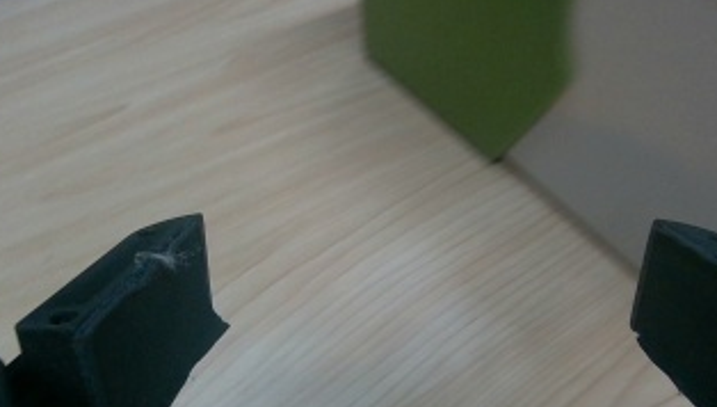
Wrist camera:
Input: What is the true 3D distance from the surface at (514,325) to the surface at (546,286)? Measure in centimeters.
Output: About 2.3cm, straight-line.
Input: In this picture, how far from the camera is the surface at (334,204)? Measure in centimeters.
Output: Depth: 23.7cm.
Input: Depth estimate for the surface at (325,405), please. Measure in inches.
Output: The camera is 6.8in from the surface at (325,405).
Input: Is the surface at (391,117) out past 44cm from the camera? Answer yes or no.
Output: No.
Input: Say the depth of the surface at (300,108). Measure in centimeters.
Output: Approximately 28.7cm.
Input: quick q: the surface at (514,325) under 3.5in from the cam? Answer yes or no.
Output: No.
